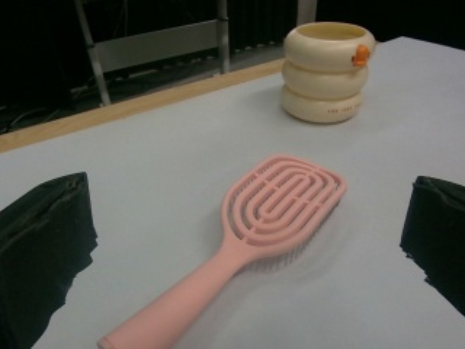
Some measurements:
Operator: Is the cup's width under 20 cm?
a. No b. Yes
Robot: b
Operator: depth from camera for the cup
a. 20 cm b. 7 cm c. 33 cm d. 12 cm
Robot: c
Operator: Measure how far the pink brush located at (281, 199) and the cup located at (327, 47) are from each other.
a. 4 cm b. 19 cm c. 2 cm d. 9 cm
Robot: b
